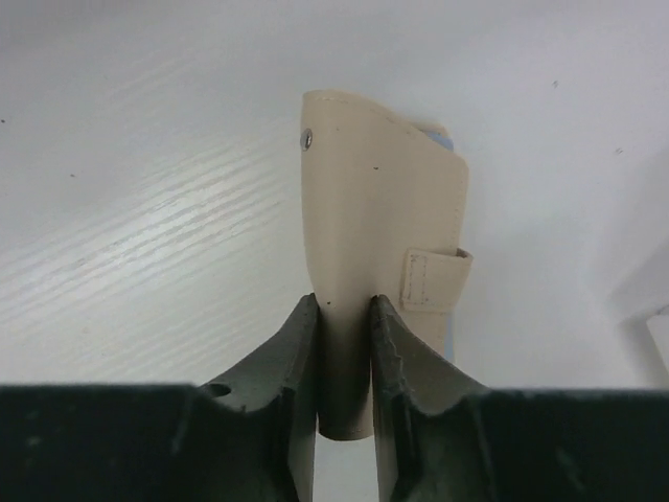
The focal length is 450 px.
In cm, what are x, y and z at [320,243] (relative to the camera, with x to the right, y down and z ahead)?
(-0.4, -0.2, 13.2)

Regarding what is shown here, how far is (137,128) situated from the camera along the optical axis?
178mm

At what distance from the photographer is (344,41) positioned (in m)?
0.19

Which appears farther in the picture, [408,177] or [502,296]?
[502,296]

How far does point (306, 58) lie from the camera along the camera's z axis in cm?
18.8

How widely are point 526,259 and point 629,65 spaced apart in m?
0.11

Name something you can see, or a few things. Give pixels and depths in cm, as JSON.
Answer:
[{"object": "card holder", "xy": [385, 209], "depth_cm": 14.3}]

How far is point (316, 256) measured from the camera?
133 mm

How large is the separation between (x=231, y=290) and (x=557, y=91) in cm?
16.9

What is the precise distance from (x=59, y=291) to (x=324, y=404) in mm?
113

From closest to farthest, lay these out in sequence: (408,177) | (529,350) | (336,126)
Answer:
(336,126) < (408,177) < (529,350)

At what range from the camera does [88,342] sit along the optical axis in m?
0.17

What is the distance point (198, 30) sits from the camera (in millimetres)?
183

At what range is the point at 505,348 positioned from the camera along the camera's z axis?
0.630 ft

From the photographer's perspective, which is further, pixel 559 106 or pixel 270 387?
pixel 559 106

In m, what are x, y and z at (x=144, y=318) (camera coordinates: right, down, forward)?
(-0.072, 0.026, 0.174)

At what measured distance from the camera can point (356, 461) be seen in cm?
18.1

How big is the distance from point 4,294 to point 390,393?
162 millimetres
